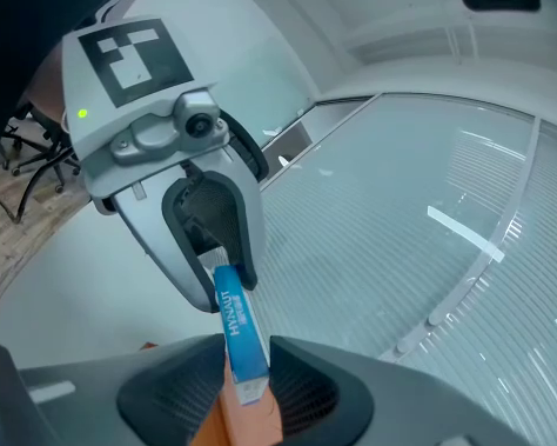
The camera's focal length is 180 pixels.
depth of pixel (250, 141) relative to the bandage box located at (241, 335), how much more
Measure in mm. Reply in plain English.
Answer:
How much farther pixel (250, 141) is than the bandage box located at (241, 335) from the camera: 381 mm.
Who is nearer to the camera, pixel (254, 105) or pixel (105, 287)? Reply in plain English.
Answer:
Of pixel (254, 105) and pixel (105, 287), nearest the camera position is pixel (105, 287).
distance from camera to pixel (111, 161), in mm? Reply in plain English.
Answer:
In camera coordinates, pixel (111, 161) has a depth of 77 mm.
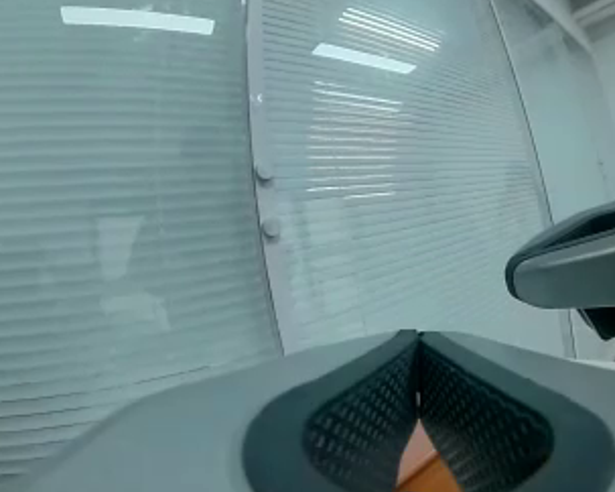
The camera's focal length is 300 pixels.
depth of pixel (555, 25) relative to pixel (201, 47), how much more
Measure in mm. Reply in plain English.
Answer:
How much farther pixel (555, 25) is than pixel (201, 47) from the camera: 794 mm.
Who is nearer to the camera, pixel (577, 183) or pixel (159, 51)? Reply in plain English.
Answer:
Of pixel (577, 183) and pixel (159, 51), nearest the camera position is pixel (159, 51).
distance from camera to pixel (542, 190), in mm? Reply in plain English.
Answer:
In camera coordinates, pixel (542, 190) has a depth of 948 mm.
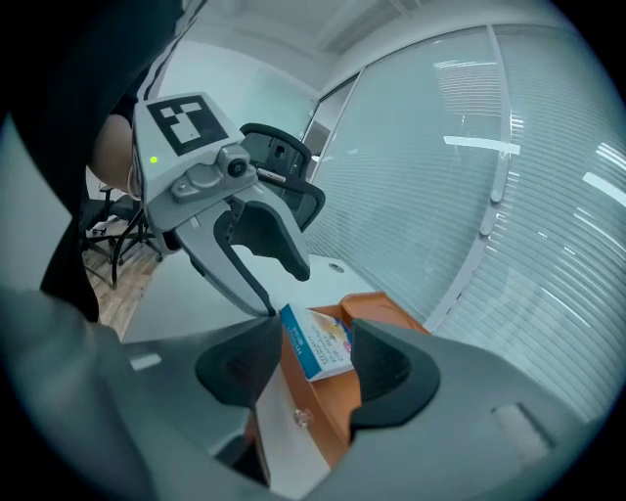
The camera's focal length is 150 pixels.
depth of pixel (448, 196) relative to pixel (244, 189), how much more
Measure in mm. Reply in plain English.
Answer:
How much farther pixel (448, 196) is than pixel (244, 189) from the camera: 258 mm.
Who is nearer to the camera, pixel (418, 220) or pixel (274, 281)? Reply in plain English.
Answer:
Of pixel (418, 220) and pixel (274, 281), nearest the camera position is pixel (274, 281).
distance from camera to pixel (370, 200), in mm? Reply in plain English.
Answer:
In camera coordinates, pixel (370, 200) has a depth of 657 mm.
